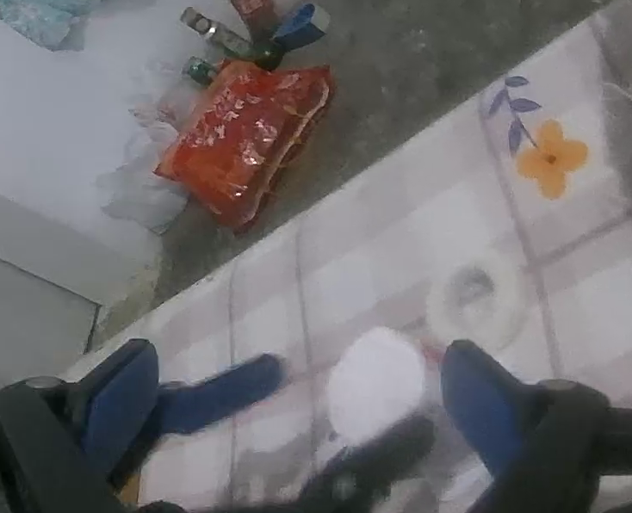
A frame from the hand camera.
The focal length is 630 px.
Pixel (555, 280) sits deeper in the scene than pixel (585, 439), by 20.0cm.
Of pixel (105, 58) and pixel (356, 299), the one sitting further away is pixel (105, 58).
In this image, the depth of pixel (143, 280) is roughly 163.0cm.
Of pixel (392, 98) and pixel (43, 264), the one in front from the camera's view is pixel (392, 98).
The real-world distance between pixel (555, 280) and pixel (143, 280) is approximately 146.4cm.
